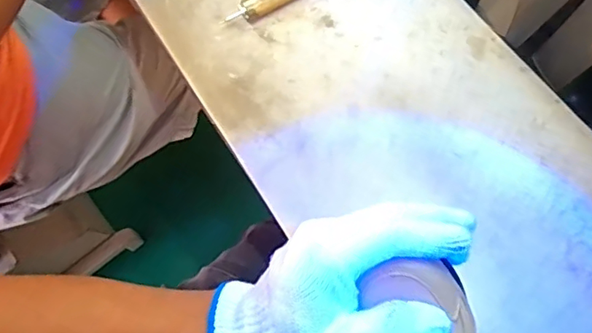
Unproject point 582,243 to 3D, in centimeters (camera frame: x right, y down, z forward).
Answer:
(26.3, 7.0, 47.5)

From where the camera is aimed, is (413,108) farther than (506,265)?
Yes

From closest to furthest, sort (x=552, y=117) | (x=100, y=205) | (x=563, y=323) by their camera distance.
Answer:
(x=563, y=323)
(x=552, y=117)
(x=100, y=205)

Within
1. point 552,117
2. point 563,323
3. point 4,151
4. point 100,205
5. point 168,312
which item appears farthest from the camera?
point 100,205

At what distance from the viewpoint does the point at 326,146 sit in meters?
0.520

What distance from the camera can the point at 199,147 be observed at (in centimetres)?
121.2

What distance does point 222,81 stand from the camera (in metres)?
0.547

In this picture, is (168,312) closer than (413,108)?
Yes

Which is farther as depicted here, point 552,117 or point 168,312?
point 552,117

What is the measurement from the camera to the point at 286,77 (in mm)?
545

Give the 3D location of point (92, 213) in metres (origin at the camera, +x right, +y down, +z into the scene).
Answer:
(-0.394, 0.087, 1.112)

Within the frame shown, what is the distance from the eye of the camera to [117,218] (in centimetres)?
119.0

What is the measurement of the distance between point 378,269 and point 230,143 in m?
0.245

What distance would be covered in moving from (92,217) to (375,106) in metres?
0.769

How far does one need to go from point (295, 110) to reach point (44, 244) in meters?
0.739

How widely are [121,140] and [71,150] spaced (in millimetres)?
64

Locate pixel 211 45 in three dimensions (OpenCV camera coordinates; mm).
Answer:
(-87, -128, 559)

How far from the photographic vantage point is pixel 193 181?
1240mm

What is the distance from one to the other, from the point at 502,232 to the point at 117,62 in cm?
56.0

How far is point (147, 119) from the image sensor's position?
2.612 feet

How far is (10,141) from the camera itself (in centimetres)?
68.3

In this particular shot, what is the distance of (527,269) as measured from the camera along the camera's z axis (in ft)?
1.561

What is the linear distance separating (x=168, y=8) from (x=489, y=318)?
0.446 m
